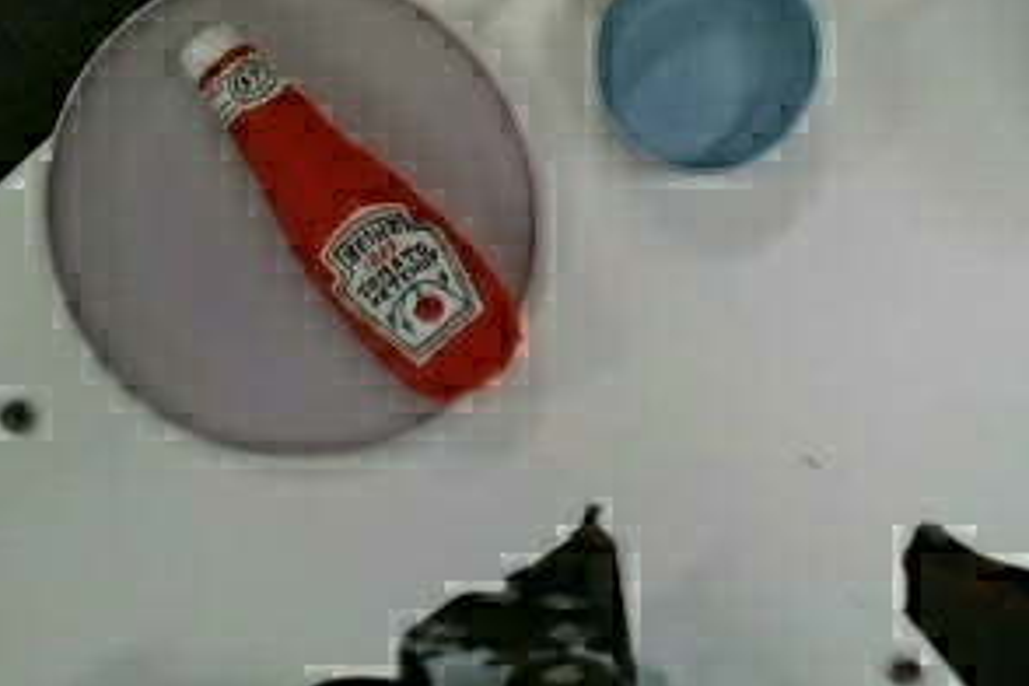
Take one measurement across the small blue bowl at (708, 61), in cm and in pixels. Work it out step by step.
Real size ~ 11.0 cm
Opposite edges: (596, 68), (817, 68)
Apparent size = 817 - 596 = 221 px
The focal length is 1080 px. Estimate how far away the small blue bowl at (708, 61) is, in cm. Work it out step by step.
Depth = focal length * real size / apparent size = 1080 * 11.0 / 221 = 53.8 cm
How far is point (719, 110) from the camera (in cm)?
55.4
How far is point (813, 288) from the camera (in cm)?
56.9
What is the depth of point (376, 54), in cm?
53.8
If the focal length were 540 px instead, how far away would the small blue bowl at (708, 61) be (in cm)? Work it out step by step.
Depth = focal length * real size / apparent size = 540 * 11.0 / 221 = 26.9 cm
